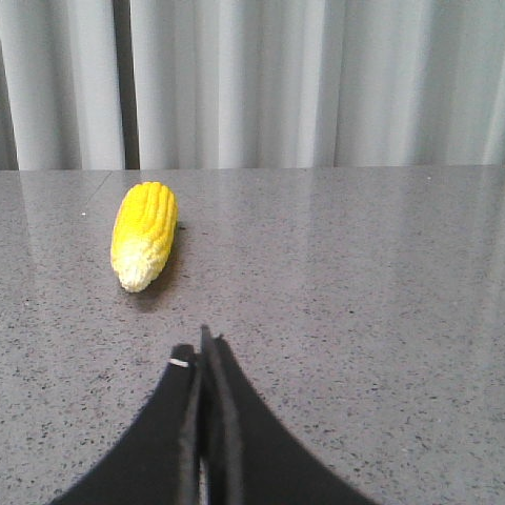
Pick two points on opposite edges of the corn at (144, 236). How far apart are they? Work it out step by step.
Actual size: about 4.7 cm
Edge pixels: (112, 229), (173, 244)
Size in the image = sqrt((173 - 112)^2 + (244 - 229)^2) = 63 px
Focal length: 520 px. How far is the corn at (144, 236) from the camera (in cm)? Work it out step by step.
Depth = focal length * actual size / size in the image = 520 * 4.7 / 63 = 38.8 cm
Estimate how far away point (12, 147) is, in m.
0.778
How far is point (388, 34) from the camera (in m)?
0.674
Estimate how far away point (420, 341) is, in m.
0.311
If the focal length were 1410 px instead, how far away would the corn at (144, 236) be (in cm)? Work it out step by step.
Depth = focal length * actual size / size in the image = 1410 * 4.7 / 63 = 105.2 cm
